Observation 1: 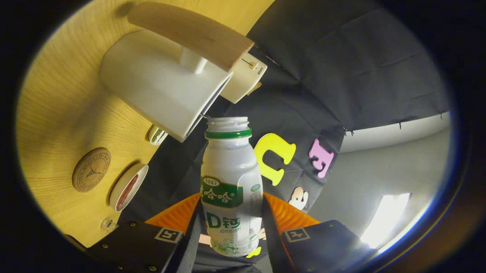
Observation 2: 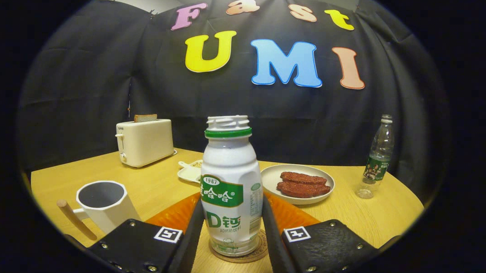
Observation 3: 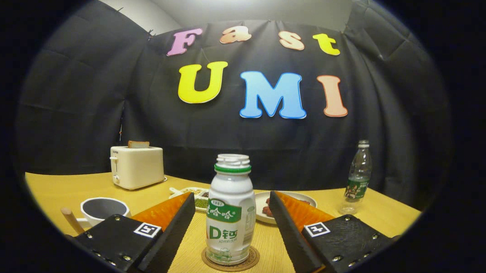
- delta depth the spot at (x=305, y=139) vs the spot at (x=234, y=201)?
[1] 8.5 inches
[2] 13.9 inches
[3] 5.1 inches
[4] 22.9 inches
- [4]
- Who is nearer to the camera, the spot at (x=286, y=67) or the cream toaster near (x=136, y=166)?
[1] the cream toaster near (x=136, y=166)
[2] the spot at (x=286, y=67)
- [1]
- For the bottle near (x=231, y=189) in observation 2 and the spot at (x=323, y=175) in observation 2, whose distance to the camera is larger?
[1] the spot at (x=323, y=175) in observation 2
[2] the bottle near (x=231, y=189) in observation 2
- [1]
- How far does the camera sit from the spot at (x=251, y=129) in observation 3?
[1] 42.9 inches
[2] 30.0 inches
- [2]
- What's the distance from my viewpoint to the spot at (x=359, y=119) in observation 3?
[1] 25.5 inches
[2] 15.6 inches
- [1]
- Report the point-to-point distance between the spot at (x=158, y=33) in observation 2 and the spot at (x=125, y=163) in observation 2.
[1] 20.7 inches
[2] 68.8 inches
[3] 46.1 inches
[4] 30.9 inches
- [3]
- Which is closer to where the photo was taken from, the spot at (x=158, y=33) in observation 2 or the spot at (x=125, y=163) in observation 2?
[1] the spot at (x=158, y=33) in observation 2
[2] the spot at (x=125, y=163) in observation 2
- [2]
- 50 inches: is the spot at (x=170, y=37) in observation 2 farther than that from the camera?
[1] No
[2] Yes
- [1]
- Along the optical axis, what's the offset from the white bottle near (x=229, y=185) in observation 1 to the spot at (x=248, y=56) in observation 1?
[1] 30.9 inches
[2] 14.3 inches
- [2]
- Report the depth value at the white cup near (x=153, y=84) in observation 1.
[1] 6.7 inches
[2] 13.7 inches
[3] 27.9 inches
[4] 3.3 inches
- [4]
